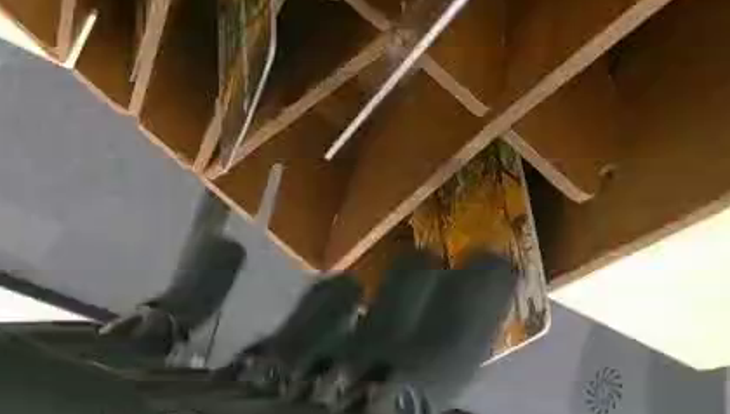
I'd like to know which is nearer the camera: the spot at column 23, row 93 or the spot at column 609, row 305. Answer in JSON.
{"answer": "spot at column 609, row 305"}
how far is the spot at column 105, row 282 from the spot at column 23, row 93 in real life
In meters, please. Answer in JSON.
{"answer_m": 1.17}
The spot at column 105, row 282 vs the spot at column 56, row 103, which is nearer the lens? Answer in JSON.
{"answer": "spot at column 56, row 103"}
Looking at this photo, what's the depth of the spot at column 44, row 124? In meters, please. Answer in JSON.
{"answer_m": 1.91}
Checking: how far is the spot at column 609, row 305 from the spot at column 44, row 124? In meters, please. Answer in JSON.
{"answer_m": 1.75}
